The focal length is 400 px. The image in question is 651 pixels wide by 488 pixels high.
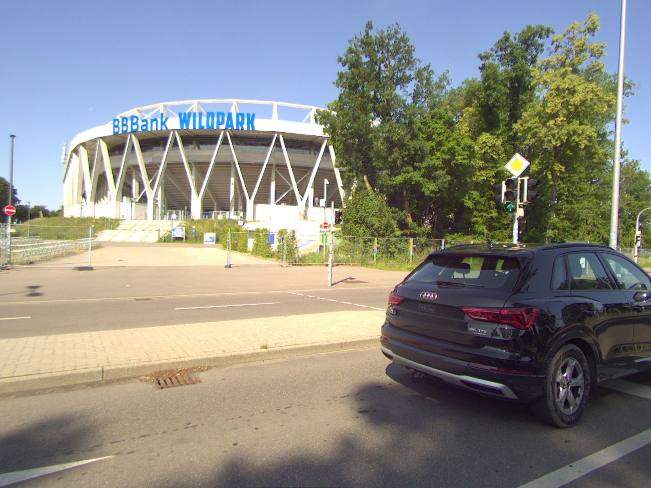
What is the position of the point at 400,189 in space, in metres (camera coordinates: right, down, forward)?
(6.17, -4.33, 33.39)

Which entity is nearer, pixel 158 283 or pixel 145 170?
pixel 158 283

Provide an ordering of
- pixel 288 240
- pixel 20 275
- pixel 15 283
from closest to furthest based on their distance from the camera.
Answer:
pixel 15 283 → pixel 20 275 → pixel 288 240

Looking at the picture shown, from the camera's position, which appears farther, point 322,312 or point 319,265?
point 319,265

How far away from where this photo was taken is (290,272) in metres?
20.3

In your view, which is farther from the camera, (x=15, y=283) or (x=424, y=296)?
(x=15, y=283)

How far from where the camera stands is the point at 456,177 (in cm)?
3448

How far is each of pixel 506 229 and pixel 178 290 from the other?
34.3m

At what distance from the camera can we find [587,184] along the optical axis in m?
44.8

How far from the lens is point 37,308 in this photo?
9.14m

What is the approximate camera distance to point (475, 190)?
116 ft

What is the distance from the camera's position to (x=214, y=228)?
6456 centimetres

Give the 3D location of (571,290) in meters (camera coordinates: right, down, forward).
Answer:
(2.27, 0.41, 3.81)

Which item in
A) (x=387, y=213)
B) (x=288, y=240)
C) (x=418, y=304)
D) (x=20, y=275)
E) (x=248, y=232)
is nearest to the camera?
(x=418, y=304)

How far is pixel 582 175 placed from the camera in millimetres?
51488

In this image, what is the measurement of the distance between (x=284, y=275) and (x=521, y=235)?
3161 centimetres

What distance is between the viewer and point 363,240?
30.9m

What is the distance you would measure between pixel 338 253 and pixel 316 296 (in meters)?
16.6

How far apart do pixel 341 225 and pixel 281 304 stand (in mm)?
22210

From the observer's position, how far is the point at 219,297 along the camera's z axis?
12016 millimetres

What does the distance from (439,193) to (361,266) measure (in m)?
14.9

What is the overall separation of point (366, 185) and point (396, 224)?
4644 millimetres

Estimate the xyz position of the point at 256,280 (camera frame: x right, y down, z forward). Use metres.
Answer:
(-2.89, 1.48, 16.77)
